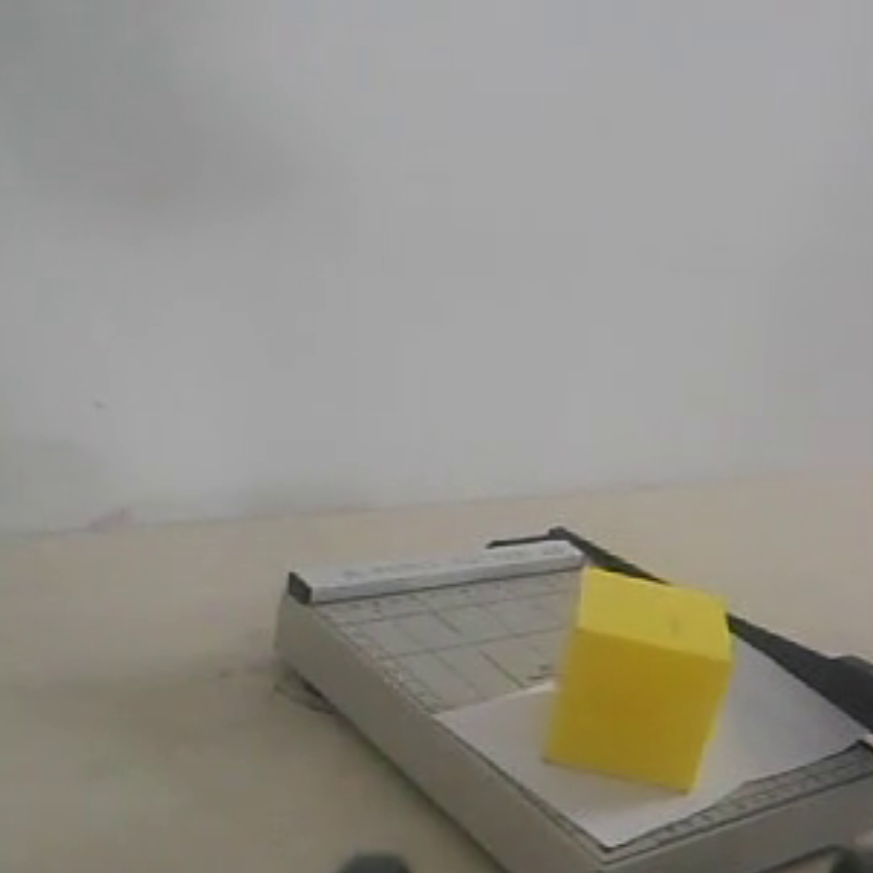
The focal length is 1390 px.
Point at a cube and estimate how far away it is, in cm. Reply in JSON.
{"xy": [646, 672], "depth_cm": 52.4}
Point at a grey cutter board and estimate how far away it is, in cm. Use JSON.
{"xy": [435, 648], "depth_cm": 60.2}
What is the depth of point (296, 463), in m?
0.77
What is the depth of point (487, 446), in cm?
84.9
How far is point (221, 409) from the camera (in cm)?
71.8
